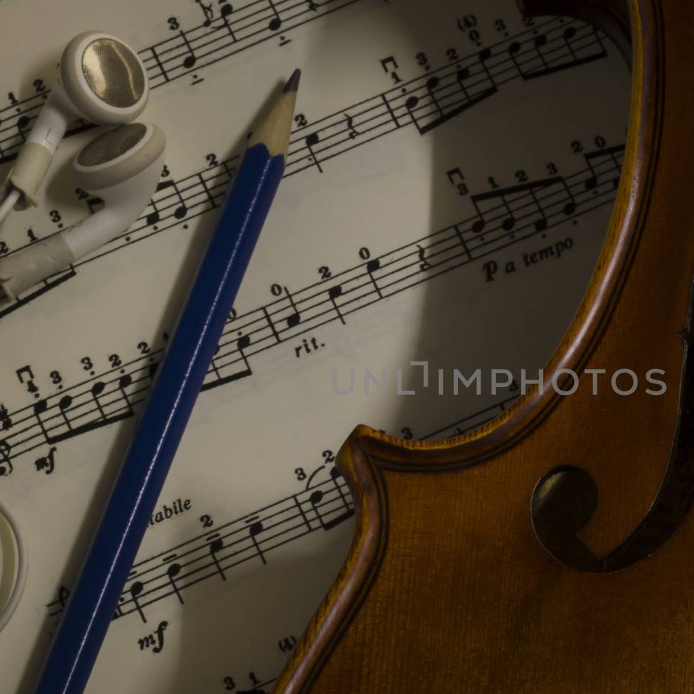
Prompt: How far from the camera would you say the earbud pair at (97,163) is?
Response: 27.4 centimeters

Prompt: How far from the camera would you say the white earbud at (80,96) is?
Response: 27.4 centimeters

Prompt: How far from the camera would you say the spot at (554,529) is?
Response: 23.0 centimeters

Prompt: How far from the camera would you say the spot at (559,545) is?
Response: 22.9 centimeters

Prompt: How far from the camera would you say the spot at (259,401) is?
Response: 27.9 centimeters

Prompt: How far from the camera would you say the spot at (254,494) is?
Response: 27.7 centimeters

